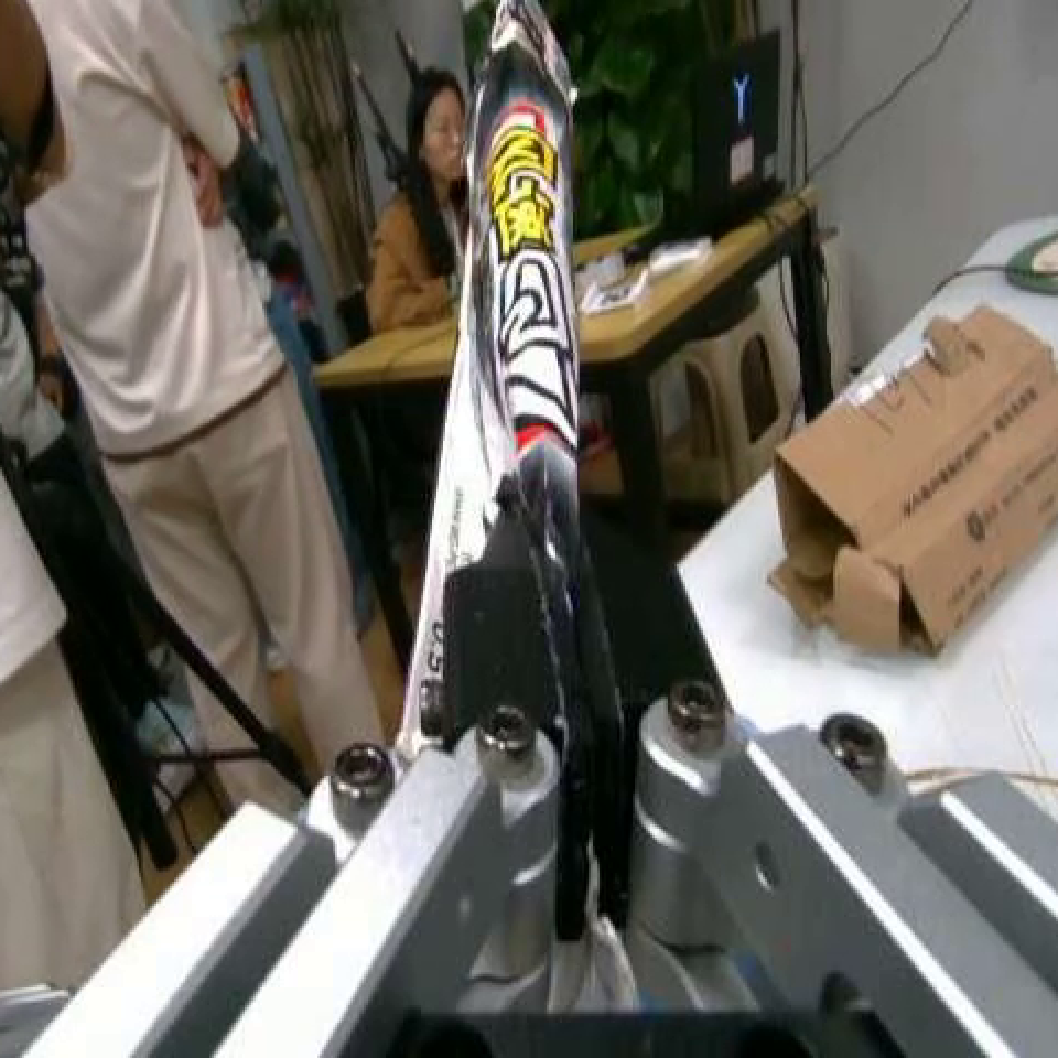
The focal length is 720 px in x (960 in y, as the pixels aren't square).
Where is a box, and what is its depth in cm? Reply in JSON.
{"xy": [926, 483], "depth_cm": 38.2}
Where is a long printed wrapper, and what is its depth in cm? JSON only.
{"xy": [510, 417], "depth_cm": 13.2}
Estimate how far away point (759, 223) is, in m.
1.430
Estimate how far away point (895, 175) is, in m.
2.316
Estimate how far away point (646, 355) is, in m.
1.163
